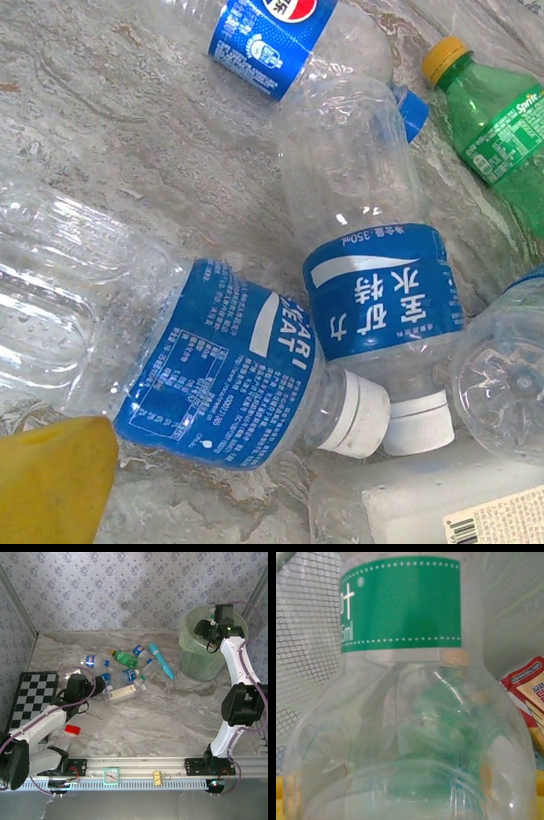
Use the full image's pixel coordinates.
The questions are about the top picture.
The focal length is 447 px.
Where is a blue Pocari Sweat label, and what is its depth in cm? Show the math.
Pixel: (205, 368)
Opposite edges: (190, 458), (275, 293)
Size in pixels = √((275 - 190)² + (458 - 293)²) = 186 px
True size ≈ 5.8 cm
Distance from the camera = focal length · true size / size in pixels = 447 · 5.8 / 186 = 13.9 cm
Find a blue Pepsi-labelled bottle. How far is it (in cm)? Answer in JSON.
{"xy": [278, 28], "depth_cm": 19.8}
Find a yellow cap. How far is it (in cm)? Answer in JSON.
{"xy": [446, 60], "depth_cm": 28.0}
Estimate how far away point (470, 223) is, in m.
0.29
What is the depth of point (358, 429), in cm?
16.0
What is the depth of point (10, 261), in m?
0.12
